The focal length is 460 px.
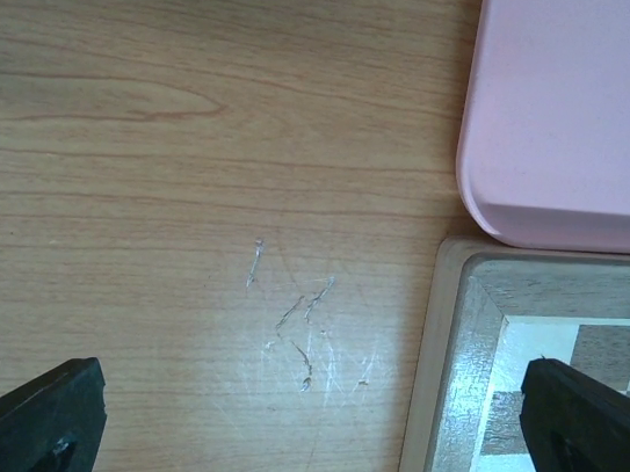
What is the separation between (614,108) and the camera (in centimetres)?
17.9

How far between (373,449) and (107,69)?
191 mm

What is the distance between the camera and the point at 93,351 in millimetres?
176

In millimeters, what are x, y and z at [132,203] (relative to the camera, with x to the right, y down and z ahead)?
(-66, -12, 163)

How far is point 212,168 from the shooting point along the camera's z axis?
16.4 centimetres

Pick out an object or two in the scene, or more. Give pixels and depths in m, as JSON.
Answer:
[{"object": "brown wooden table", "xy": [118, 117], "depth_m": 0.154}]

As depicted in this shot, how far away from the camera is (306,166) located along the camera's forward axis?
16.9 cm

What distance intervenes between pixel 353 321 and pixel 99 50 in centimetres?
13.7

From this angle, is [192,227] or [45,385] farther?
[192,227]

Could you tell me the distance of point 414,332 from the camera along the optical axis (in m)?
0.195

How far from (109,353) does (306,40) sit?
140mm

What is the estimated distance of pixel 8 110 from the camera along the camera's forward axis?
148 millimetres

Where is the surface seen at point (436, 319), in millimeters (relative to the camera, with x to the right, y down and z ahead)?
(49, 33, 183)

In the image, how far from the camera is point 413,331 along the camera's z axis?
19.5cm

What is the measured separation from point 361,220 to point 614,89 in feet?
0.369

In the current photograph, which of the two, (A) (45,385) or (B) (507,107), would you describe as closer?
(A) (45,385)

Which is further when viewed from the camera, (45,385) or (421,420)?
(421,420)

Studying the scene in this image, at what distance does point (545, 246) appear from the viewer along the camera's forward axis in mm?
176
